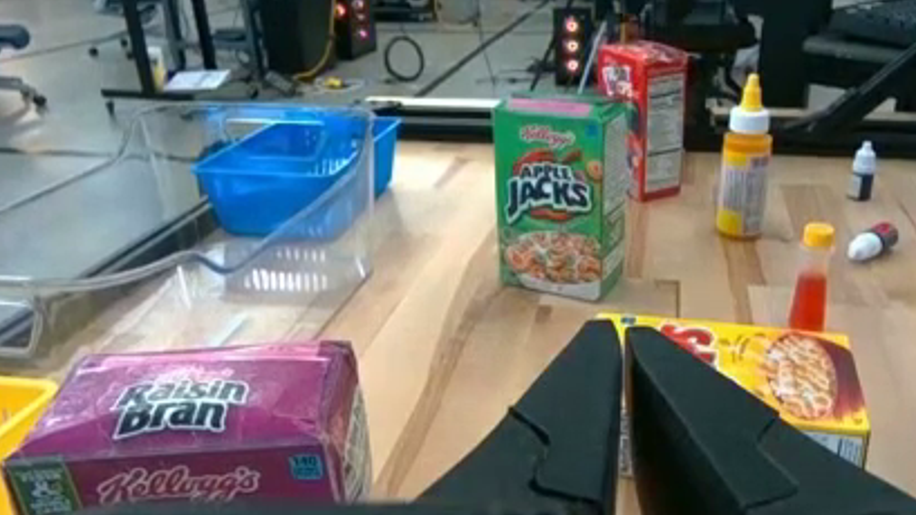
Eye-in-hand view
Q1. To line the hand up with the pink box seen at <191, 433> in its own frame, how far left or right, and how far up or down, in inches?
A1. Left by 3.9 inches, down by 2.1 inches

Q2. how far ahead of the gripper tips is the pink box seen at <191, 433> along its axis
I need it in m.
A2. 0.051 meters

